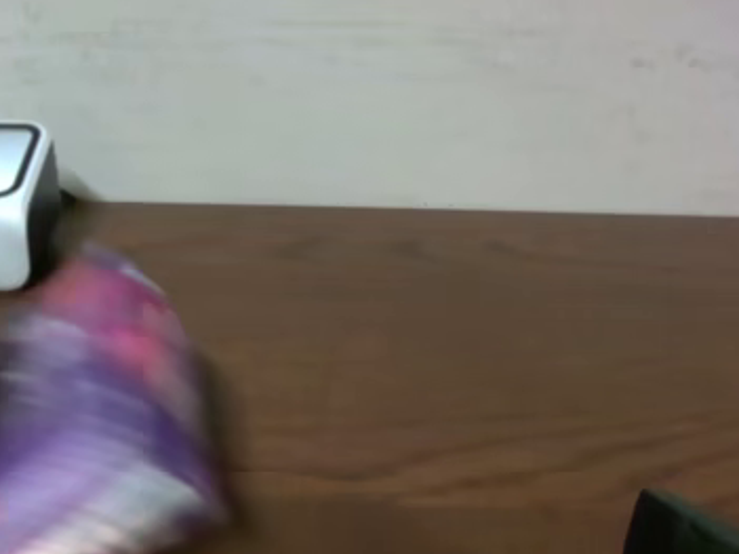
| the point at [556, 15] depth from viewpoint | 0.548 meters |
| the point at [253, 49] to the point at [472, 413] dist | 0.330 meters |
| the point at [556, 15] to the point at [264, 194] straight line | 0.267 meters |
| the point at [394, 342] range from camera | 0.429 meters |
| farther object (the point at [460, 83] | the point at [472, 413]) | the point at [460, 83] |
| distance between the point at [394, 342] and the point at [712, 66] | 0.355 meters |
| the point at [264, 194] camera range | 0.594 meters |
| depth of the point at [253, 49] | 0.533 meters |
